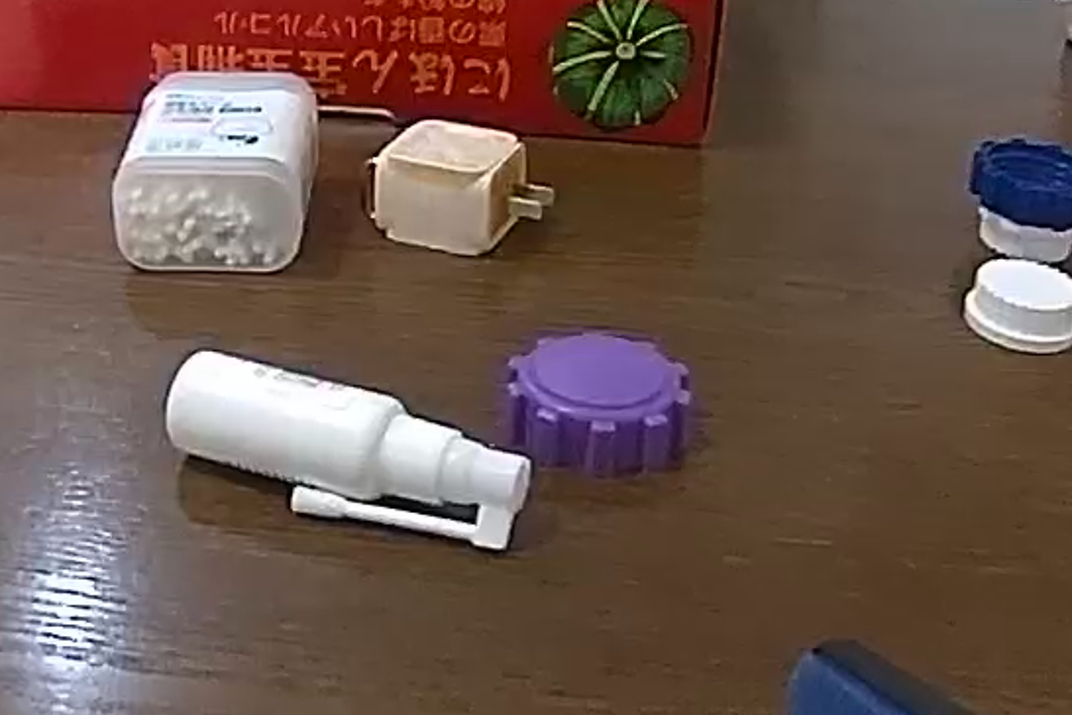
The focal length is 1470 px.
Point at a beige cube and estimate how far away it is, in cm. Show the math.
Location: (448, 189)
Edge pixels: (371, 175), (545, 204)
Size in the image = √((545 − 371)² + (204 − 175)²) = 176 px
True size ≈ 6.1 cm
Depth = focal length × true size ÷ size in the image = 1470 × 6.1 ÷ 176 = 50.9 cm
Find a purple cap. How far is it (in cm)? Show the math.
Location: (597, 405)
Edge pixels: (508, 399), (694, 410)
Size in the image = √((694 − 508)² + (410 − 399)²) = 186 px
True size ≈ 5.1 cm
Depth = focal length × true size ÷ size in the image = 1470 × 5.1 ÷ 186 = 40.3 cm
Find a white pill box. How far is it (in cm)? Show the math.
Location: (218, 175)
Edge pixels: (116, 171), (315, 171)
Size in the image = 315 − 116 = 199 px
True size ≈ 6.6 cm
Depth = focal length × true size ÷ size in the image = 1470 × 6.6 ÷ 199 = 48.8 cm
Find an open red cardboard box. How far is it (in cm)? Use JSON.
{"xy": [348, 46], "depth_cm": 59.4}
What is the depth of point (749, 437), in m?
0.403
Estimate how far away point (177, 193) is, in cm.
48.4
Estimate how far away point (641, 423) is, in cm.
38.5
